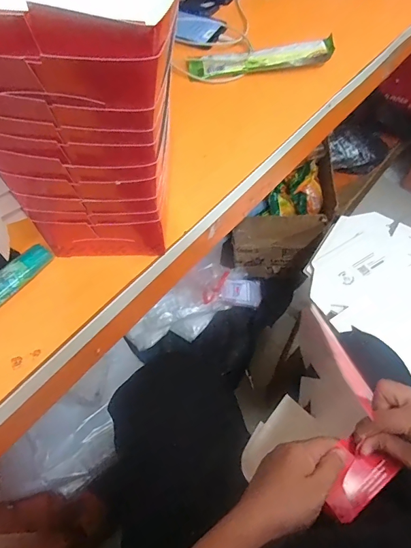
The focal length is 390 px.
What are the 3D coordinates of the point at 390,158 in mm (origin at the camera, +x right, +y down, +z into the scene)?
(660, -410, 1389)

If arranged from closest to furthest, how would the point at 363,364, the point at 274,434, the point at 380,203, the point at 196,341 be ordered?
the point at 274,434
the point at 363,364
the point at 196,341
the point at 380,203

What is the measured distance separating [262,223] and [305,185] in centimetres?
15.7

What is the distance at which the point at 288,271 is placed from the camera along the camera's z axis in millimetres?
1091

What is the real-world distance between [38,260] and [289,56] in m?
0.445

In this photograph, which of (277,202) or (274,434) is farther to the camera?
(277,202)

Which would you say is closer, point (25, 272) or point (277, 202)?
point (25, 272)

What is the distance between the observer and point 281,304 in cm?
111.9

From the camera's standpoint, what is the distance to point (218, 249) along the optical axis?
3.465ft

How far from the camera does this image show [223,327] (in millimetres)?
1072

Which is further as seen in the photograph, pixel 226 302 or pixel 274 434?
pixel 226 302

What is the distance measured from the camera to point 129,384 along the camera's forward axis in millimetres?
597

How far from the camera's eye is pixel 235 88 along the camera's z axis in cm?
54.3

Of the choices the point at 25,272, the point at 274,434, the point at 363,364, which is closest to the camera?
the point at 25,272

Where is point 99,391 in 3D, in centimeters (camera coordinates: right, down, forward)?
(-23.7, 26.3, 87.0)

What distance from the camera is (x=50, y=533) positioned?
2.680 ft

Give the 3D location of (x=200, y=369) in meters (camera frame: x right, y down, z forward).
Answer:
(-0.014, 0.254, 1.037)

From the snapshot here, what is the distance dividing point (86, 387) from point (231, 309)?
427mm

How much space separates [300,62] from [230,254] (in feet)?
1.930

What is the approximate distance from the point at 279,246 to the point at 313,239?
0.092 metres

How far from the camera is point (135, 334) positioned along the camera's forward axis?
101.0 cm

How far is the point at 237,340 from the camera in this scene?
108.4 centimetres

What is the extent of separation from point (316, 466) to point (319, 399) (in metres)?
0.214
